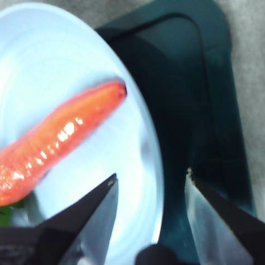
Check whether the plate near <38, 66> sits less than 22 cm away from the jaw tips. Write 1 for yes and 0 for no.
1

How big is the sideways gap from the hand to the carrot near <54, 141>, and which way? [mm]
58 mm left

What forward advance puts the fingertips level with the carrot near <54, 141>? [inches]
about 1.2 in

